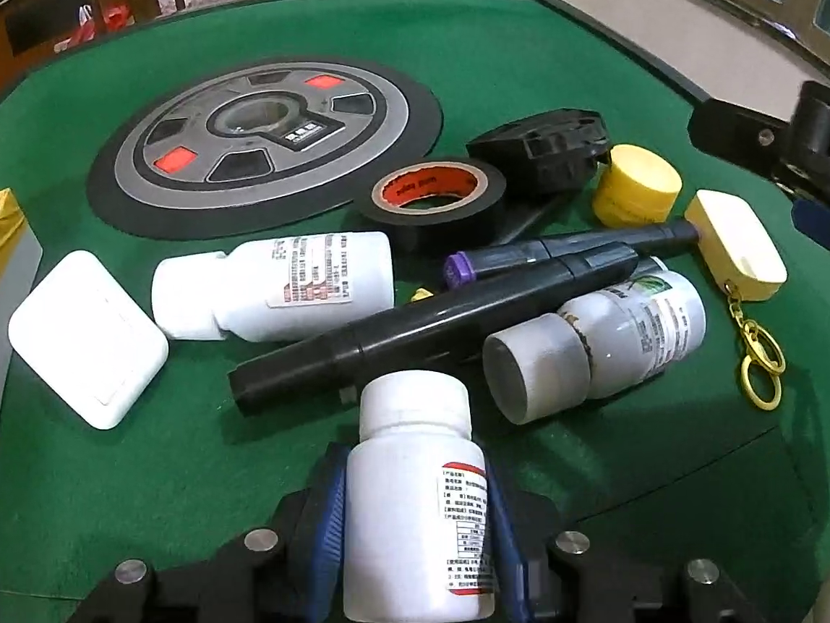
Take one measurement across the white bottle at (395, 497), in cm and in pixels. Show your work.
Physical size ~ 3.2 cm
Endpoints: (345, 497), (487, 497)
Size in pixels = 487 - 345 = 142 px
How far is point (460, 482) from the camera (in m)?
0.092
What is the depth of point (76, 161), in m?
0.221
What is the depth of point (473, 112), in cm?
25.7
